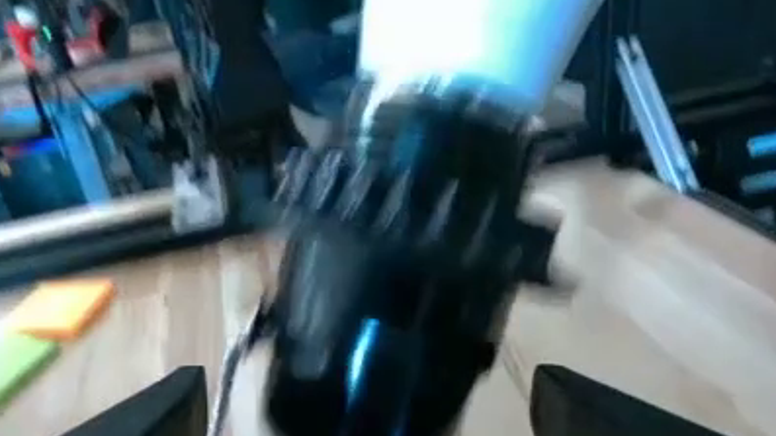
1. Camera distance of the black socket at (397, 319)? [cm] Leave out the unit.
10
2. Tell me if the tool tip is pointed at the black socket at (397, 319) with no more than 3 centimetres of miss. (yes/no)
Yes
